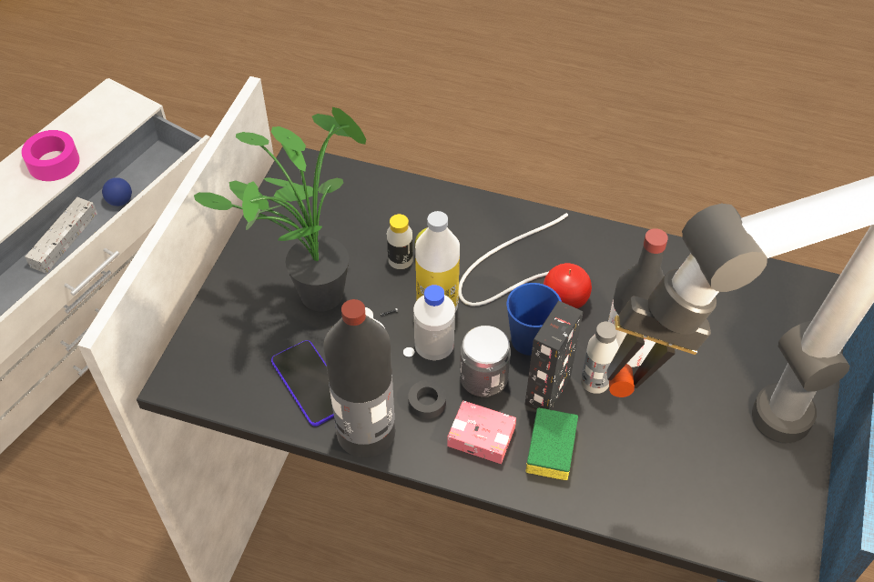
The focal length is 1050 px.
Operator: Depth-wise, which is further back, the point at (x=558, y=59) or the bottle at (x=438, y=258)?
[1] the point at (x=558, y=59)
[2] the bottle at (x=438, y=258)
Robot: 1
Operator: Would you say the point at (x=787, y=375) sits under 2 metres away from the camera?
[1] No
[2] Yes
Robot: 2
Operator: What is the distance between the camera and the point at (x=543, y=434)?
[1] 1.53 metres
[2] 6.80 metres
[3] 3.23 metres
Robot: 1
